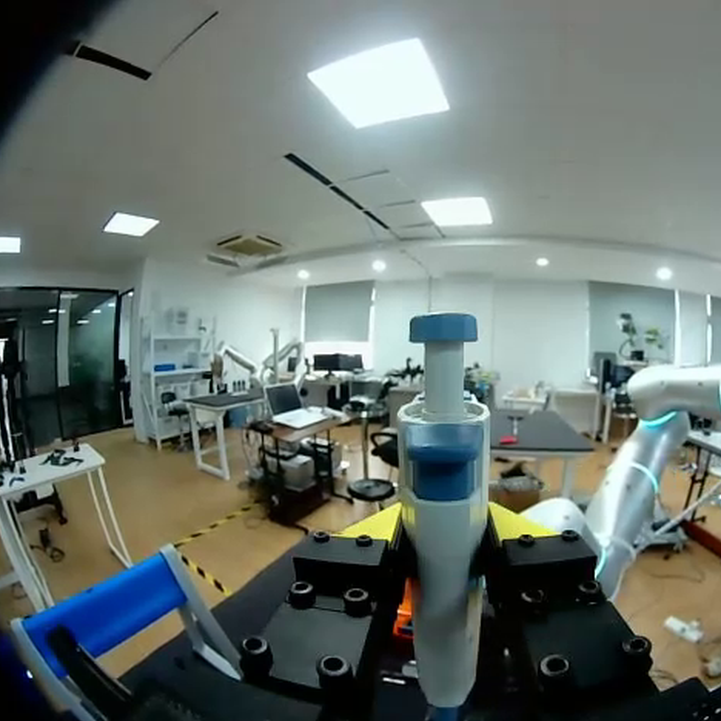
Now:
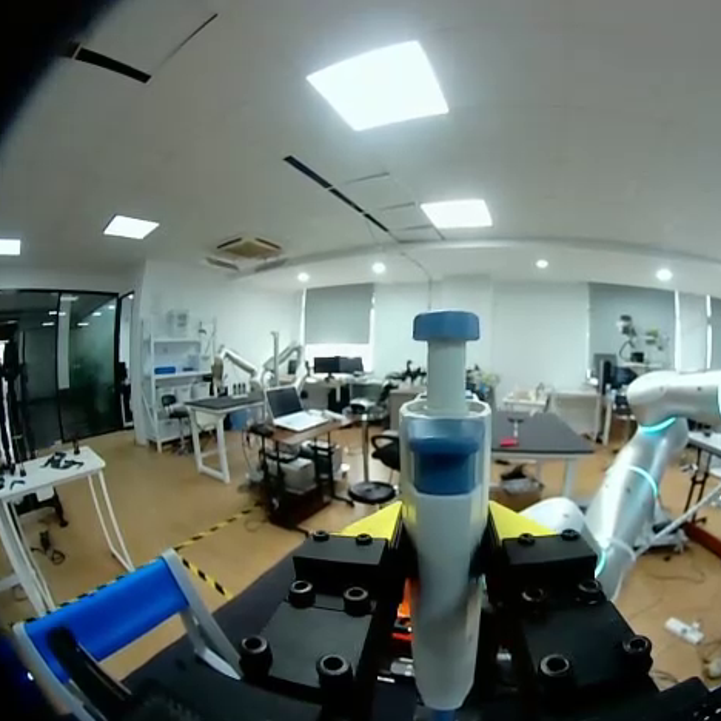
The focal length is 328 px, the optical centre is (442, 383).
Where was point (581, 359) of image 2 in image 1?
[581, 357]
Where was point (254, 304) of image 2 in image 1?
[254, 301]
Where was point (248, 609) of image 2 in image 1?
[248, 606]
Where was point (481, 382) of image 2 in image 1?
[481, 380]
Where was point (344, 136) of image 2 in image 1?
[344, 133]
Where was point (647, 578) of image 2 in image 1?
[647, 577]
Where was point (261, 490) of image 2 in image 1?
[260, 487]
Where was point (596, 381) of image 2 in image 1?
[596, 379]
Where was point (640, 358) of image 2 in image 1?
[640, 356]
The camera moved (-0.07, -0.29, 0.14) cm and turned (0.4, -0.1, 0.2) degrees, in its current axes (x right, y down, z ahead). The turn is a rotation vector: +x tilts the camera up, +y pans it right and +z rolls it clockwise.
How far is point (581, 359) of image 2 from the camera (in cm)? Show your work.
In image 1: (581, 357)
Lens distortion: too large to triangulate
Depth: about 495.1 cm
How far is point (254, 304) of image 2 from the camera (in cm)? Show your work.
In image 1: (254, 301)
Lens distortion: too large to triangulate
Depth: about 502.8 cm
